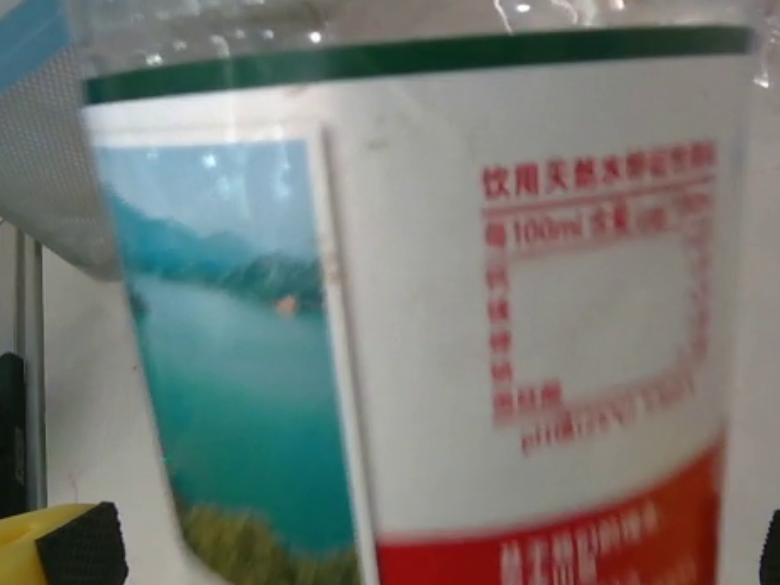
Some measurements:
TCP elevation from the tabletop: 14 cm
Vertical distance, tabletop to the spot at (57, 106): 12 cm
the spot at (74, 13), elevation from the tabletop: 15 cm
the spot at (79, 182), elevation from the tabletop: 8 cm
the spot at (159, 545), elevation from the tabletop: 0 cm
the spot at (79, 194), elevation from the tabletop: 8 cm
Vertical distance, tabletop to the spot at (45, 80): 13 cm
